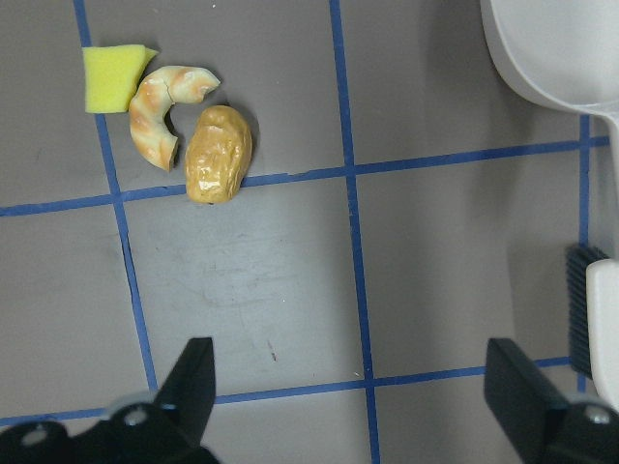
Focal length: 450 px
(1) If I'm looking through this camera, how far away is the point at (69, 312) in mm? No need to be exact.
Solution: 469 millimeters
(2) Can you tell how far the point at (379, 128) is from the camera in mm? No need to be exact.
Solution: 449 millimeters
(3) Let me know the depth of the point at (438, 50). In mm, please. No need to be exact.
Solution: 441 millimeters
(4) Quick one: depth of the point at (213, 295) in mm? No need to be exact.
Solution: 470 millimeters
